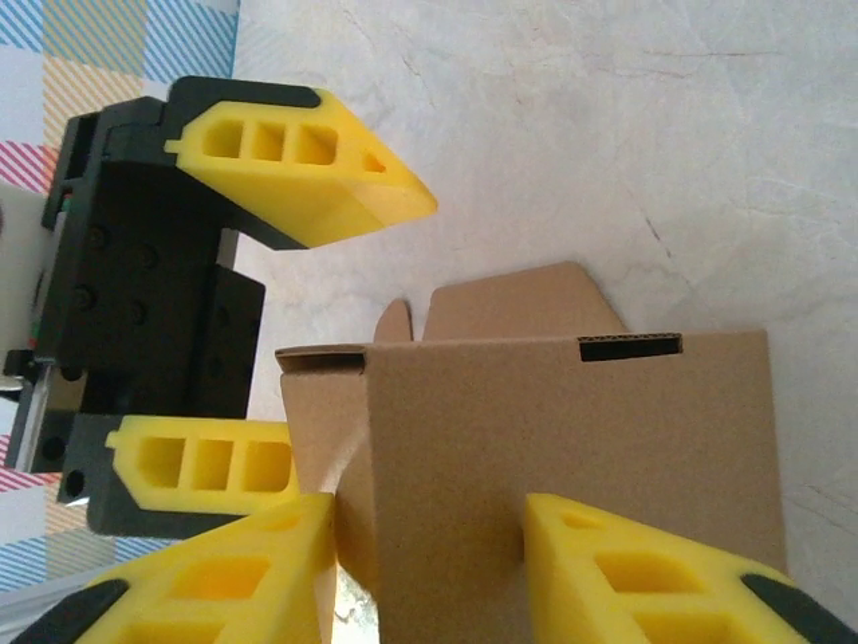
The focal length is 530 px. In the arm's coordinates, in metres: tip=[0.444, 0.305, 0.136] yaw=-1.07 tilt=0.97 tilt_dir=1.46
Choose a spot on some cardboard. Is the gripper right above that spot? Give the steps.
Cardboard: at (433, 435)
Going straight down, the gripper lands at: (431, 522)
Gap right in the image: about 0.009 m
Gap up in the image: about 0.018 m
Image right, in the arm's axes = (cos(yaw), sin(yaw)) = (cos(-1.07), sin(-1.07)) = (0.480, -0.877)
Image up, in the arm's axes = (-sin(yaw), cos(yaw)) = (0.877, 0.480)
Move = gap right * image right + gap up * image up = 0.009 * (0.480, -0.877) + 0.018 * (0.877, 0.480) = (0.020, 0.001) m
Goal = tip + move = (0.444, 0.305) + (0.020, 0.001) = (0.464, 0.306) m
Length of the move = sqrt(0.020^2 + 0.001^2) = 0.02002 m
Lined up (within 0.02 m)? 0.02002 >= 0.02, so no
